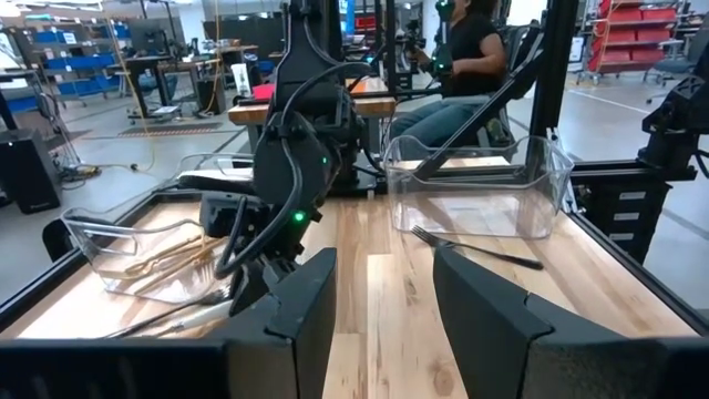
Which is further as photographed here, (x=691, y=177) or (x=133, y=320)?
(x=691, y=177)

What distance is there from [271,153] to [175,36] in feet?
17.951

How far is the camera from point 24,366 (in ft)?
0.113

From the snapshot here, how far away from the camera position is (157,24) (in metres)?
4.637

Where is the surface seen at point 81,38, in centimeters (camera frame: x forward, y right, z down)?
(467.9, -362.9, -216.2)

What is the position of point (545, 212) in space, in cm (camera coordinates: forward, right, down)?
(49.5, 26.2, 1.4)

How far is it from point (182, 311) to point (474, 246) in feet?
1.257

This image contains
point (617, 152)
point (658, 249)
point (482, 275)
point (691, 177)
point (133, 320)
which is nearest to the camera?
point (482, 275)

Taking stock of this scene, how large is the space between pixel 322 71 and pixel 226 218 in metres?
0.173

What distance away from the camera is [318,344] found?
0.077 metres

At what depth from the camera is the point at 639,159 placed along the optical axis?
2.290 feet

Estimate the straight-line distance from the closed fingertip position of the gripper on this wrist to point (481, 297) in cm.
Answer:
3.8

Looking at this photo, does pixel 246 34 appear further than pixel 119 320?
Yes

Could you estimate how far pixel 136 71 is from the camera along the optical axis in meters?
4.780

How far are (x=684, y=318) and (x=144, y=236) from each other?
56.8 centimetres

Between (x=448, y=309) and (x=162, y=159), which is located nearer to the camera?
(x=448, y=309)

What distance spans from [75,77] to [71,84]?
0.399 ft

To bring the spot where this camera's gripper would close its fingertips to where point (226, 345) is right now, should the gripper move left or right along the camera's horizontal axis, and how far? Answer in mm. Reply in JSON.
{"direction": "left", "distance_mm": 23}

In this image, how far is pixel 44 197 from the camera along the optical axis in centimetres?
287.3

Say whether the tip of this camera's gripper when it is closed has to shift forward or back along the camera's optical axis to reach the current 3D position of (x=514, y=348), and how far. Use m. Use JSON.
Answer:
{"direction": "back", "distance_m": 0.046}

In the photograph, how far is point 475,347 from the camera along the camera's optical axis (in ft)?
0.259

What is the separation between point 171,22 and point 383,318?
18.076 ft

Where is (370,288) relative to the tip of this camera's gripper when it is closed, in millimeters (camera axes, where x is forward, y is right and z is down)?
(323, 6, 85)

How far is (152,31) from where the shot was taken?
464.8cm

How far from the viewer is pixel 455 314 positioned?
0.088 meters

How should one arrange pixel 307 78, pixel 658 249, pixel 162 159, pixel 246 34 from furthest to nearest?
pixel 246 34 > pixel 162 159 > pixel 658 249 > pixel 307 78

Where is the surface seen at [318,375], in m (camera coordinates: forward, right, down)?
(0.079, -0.008, 0.038)
